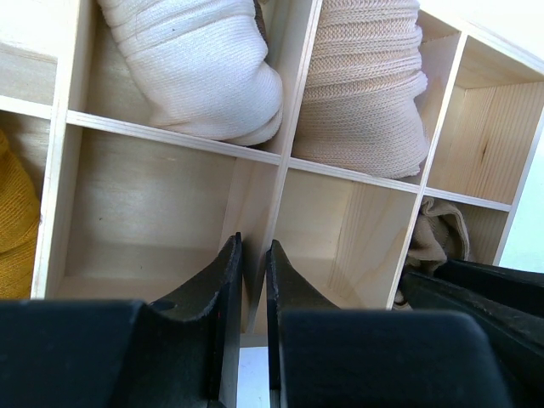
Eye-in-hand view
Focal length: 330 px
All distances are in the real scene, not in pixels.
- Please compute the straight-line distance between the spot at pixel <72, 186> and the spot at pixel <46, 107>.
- 4.6 centimetres.
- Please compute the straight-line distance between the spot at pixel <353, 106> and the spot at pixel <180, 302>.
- 10.4 centimetres.
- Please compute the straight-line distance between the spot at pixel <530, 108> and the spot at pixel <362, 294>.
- 14.4 centimetres.
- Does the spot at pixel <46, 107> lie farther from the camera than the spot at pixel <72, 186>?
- No.
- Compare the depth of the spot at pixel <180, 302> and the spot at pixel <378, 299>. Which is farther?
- The spot at pixel <378, 299>.
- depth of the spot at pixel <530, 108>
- 18.9 centimetres.
